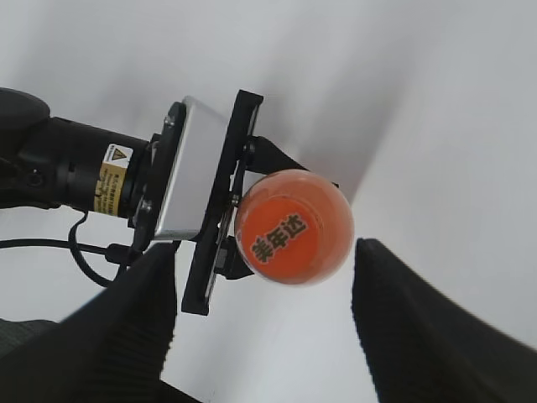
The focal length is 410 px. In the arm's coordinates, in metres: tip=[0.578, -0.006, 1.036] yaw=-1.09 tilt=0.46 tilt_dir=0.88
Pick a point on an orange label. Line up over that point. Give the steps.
Orange label: pixel (278, 241)
Going straight down, the gripper lands at: (279, 255)
Gap right in the picture ≈ 0.000 m
Gap up in the picture ≈ 0.006 m
Picture right, in the arm's axes = (cos(yaw), sin(yaw)) = (cos(-1.09), sin(-1.09)) = (0.462, -0.887)
Picture up, in the arm's axes = (-sin(yaw), cos(yaw)) = (0.887, 0.462)
Move = gap right × picture right + gap up × picture up = 0.000 × (0.462, -0.887) + 0.006 × (0.887, 0.462) = (0.005, 0.003) m
New position = tip + move = (0.578, -0.006) + (0.005, 0.003) = (0.583, -0.003) m
Length of the move = √(0.005² + 0.003²) = 0.006 m
Already lined up (within 0.02 m)? 0.006 < 0.02, so yes
